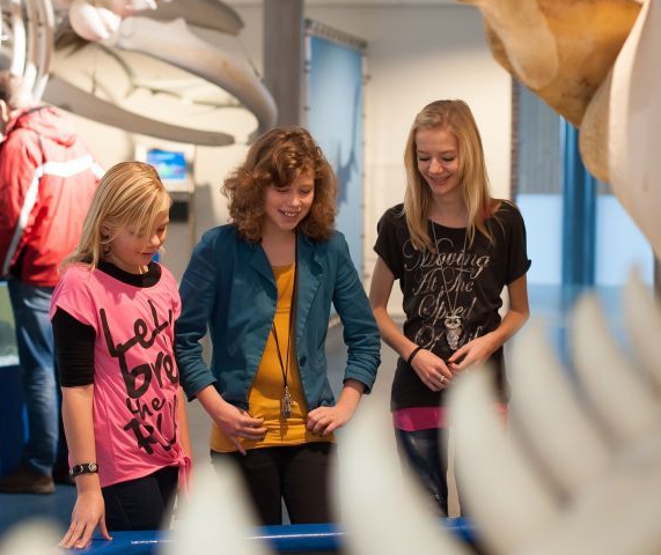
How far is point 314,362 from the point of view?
2631 mm

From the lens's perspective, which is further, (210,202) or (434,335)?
(210,202)

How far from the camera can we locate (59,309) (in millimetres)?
2360

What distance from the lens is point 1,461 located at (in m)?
4.90

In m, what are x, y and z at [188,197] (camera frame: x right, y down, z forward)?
(-1.32, -0.75, 10.91)

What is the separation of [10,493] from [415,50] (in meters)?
8.14

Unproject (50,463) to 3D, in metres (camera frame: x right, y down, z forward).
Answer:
(-1.11, 0.74, 4.65)

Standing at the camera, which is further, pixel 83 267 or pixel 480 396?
pixel 83 267

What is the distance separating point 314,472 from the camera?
2.61m

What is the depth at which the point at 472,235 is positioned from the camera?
107 inches

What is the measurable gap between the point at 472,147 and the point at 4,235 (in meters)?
2.30

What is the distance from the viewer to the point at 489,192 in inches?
108

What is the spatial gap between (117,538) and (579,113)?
4.24 feet

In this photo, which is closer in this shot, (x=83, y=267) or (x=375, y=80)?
(x=83, y=267)

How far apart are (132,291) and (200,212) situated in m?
8.78

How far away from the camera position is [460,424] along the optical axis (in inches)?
22.9

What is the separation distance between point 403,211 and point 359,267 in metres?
9.04

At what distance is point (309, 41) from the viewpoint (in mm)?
10486

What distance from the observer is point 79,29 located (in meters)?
5.84

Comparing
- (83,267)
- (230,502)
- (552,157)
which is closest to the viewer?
(230,502)

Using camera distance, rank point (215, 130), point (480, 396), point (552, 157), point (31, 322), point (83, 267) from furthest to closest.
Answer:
point (552, 157)
point (215, 130)
point (31, 322)
point (83, 267)
point (480, 396)

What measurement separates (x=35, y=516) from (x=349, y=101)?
7713mm

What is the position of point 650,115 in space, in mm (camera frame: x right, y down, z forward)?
(367, -187, 1357)
